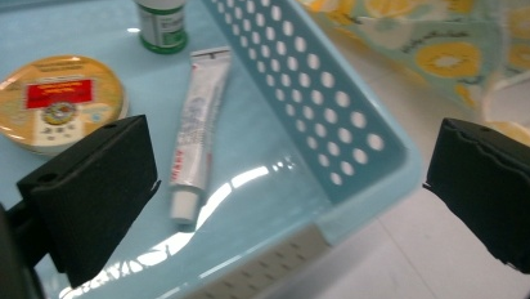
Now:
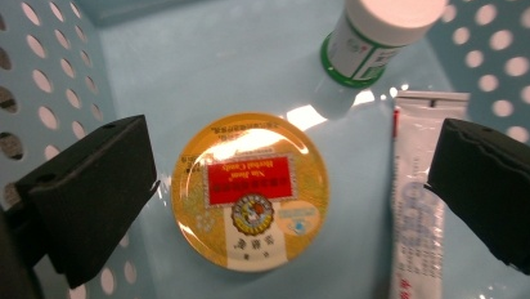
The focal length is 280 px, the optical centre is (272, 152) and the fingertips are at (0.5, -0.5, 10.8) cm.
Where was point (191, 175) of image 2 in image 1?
[11, 92]
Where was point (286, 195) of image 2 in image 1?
[87, 100]
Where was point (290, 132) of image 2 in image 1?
[95, 66]
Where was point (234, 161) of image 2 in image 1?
[49, 83]
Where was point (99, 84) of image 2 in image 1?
out of view
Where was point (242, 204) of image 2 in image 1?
[51, 107]
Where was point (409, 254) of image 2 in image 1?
[184, 135]
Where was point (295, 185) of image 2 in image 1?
[95, 94]
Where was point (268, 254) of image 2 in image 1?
[69, 135]
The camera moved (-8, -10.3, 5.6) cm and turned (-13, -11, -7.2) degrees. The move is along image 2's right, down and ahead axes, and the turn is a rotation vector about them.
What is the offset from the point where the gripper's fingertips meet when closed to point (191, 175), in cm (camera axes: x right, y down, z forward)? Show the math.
Match in image 1: (11, 92)
Lens distortion: small
Corrected for the turn = (11, 92) rotated by (13, 11, 7.2) degrees = (93, 7)
Disparity in y = 7 - 175 = -168 px
Pixels from centre = 7 - 152 = -145 px
Depth = (focal length * move down - pixels from centre * move ahead) / disparity = (280 * (-10.3) - (-145) * 5.6) / (-168) = (-2884 - (-812)) / (-168) = -2072 / (-168) = 12.3 cm
Right of the camera = (x - centre x) * depth / focal length = (191 - 272) * 12.3 / 280 = -3.6 cm
Down from the camera = (y - centre y) * depth / focal length = (175 - 152) * 12.3 / 280 = 1.0 cm
Offset = (right, down, depth) - fingertips = (-3.6, 1.0, 12.3) - (0.5, -0.5, 10.8) = (-4.1, 1.5, 1.5) cm
Between the fingers? no
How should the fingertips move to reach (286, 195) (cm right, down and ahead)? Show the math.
Match in image 1: (87, 100)
Lens distortion: small
Corrected for the turn = (87, 100) rotated by (13, 11, 7.2) degrees = (157, 20)
Disparity in y = 20 - 195 = -175 px
Pixels from centre = 20 - 152 = -132 px
Depth = (focal length * move down - pixels from centre * move ahead) / disparity = (280 * (-10.3) - (-132) * 5.6) / (-175) = (-2884 - (-739.2)) / (-175) = -2144.8 / (-175) = 12.3 cm
Right of the camera = (x - centre x) * depth / focal length = (286 - 272) * 12.3 / 280 = 0.6 cm
Down from the camera = (y - centre y) * depth / focal length = (195 - 152) * 12.3 / 280 = 1.9 cm
Offset = (right, down, depth) - fingertips = (0.6, 1.9, 12.3) - (0.5, -0.5, 10.8) = (0.1, 2.4, 1.5) cm
Between the fingers? no
